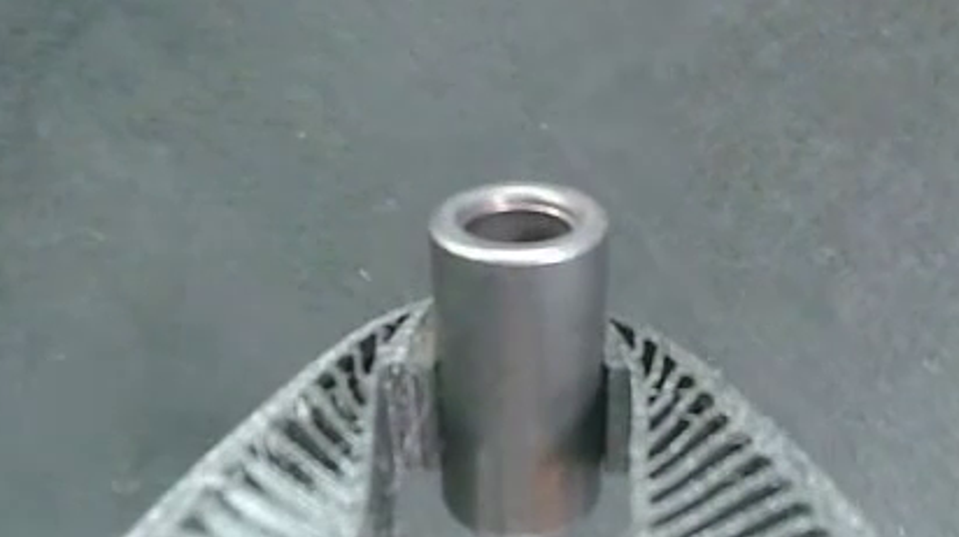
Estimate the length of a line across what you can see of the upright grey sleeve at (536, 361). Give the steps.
Real size ≈ 1.9 cm
Edge pixels: (438, 361), (604, 361)
Apparent size = 604 − 438 = 166 px
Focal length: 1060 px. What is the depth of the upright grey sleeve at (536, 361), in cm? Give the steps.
Depth = focal length × real size ÷ apparent size = 1060 × 1.9 ÷ 166 = 12.1 cm
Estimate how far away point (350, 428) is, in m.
0.106
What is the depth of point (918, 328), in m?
0.215
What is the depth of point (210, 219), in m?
0.216
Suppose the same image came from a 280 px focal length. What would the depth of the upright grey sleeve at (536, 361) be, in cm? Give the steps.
Depth = focal length × real size ÷ apparent size = 280 × 1.9 ÷ 166 = 3.2 cm
